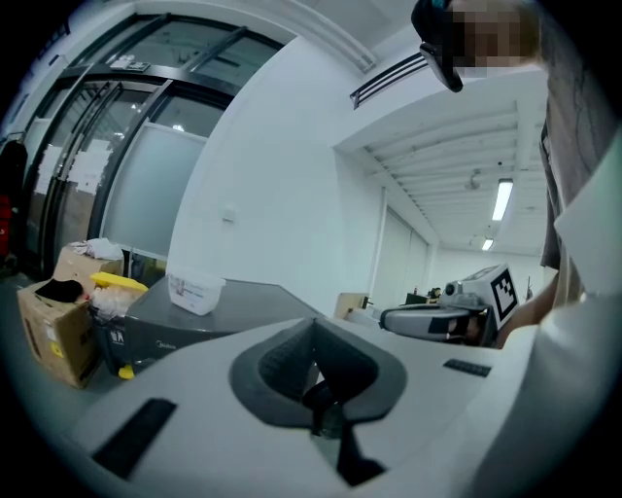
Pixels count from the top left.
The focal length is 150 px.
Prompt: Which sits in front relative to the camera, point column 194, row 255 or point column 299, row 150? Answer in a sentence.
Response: Comparing how far point column 194, row 255 and point column 299, row 150 are from the camera, the nearer is point column 194, row 255.

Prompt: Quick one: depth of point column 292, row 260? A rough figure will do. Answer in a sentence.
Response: The depth of point column 292, row 260 is 4 feet.

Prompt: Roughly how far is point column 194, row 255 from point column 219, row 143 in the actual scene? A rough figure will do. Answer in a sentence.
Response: The actual distance between point column 194, row 255 and point column 219, row 143 is close to 3 feet.

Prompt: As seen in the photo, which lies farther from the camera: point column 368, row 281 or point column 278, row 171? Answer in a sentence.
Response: Of point column 368, row 281 and point column 278, row 171, the camera is farther from point column 368, row 281.

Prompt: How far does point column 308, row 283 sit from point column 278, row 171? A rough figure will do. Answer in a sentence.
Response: The estimated distance from point column 308, row 283 to point column 278, row 171 is 4 feet.

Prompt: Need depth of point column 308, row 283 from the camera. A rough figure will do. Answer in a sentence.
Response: The range from the camera to point column 308, row 283 is 5 feet.

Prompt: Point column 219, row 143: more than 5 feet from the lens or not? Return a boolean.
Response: False

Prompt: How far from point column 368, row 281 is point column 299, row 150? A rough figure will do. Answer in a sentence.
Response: From point column 299, row 150 to point column 368, row 281 it is 6 feet.

